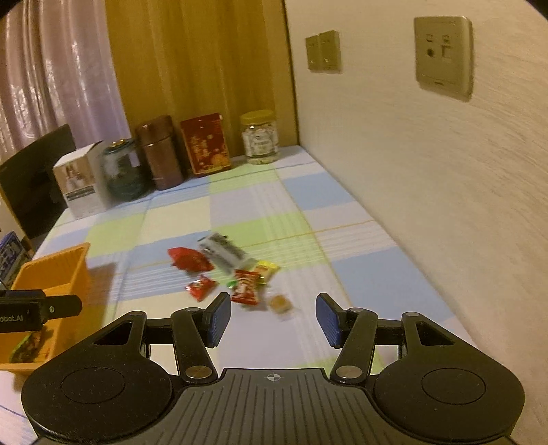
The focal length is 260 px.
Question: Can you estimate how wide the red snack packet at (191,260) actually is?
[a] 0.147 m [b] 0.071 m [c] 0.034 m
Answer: c

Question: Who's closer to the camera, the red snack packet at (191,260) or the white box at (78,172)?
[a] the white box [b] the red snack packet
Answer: b

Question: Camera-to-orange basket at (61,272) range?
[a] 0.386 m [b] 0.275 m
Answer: a

